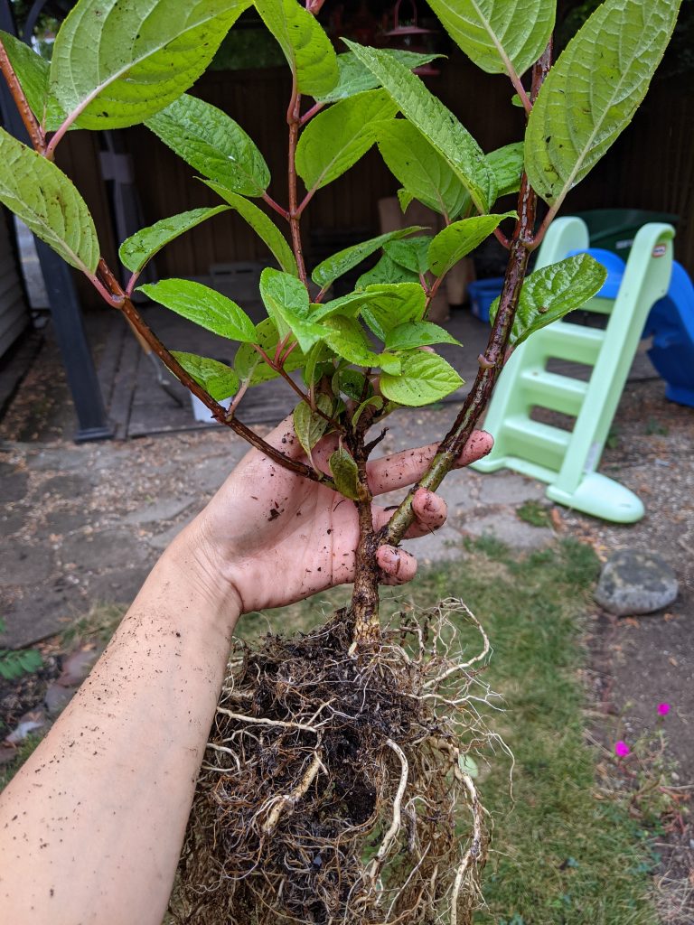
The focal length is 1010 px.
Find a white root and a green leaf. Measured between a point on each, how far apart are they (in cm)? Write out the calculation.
White root: at (396, 815), depth: about 62.8 cm
Green leaf: at (434, 124), depth: about 56.0 cm
Offset across the image: about 40.9 cm
Depth offset = 62.8 - 56.0 = 6.8 cm
Straight-line distance = sqrt(offset across the image^2 + depth offset^2) = sqrt(40.9^2 + 6.8^2) = 41.5 cm
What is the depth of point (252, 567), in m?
0.775
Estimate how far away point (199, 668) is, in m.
0.688
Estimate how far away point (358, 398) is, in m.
0.692
